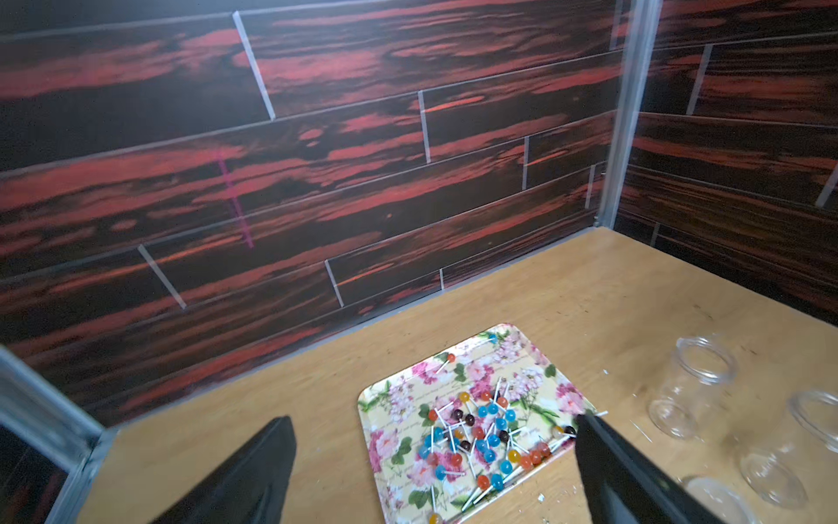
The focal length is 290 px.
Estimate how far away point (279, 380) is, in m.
0.51
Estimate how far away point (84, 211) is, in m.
0.36
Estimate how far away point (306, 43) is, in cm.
38.8
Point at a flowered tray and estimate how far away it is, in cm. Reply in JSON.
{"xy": [499, 353], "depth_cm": 49.7}
